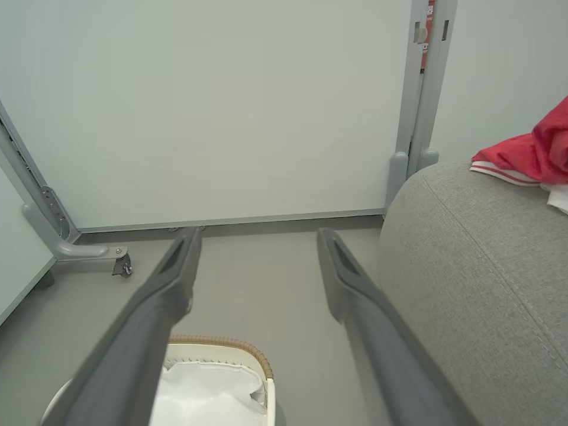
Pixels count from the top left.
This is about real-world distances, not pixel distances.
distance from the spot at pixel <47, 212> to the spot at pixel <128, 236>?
About 240 millimetres apart.

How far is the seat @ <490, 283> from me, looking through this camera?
Maybe 287 millimetres.

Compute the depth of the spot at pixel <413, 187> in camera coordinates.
Maybe 454 millimetres.

